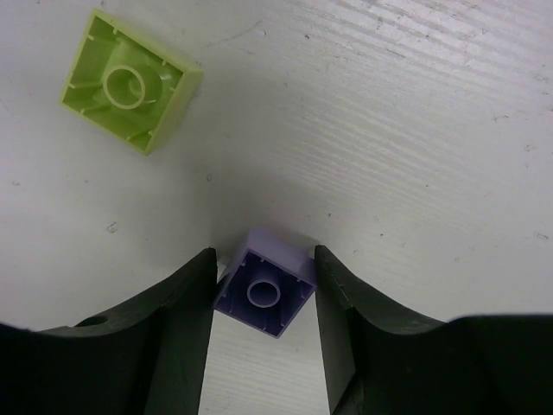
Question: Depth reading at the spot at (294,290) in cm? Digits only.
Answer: 14.1

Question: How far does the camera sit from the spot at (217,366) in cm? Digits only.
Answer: 17.5

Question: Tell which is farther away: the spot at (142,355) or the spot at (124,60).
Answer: spot at (124,60)

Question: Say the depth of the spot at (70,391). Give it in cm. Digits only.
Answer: 4.9

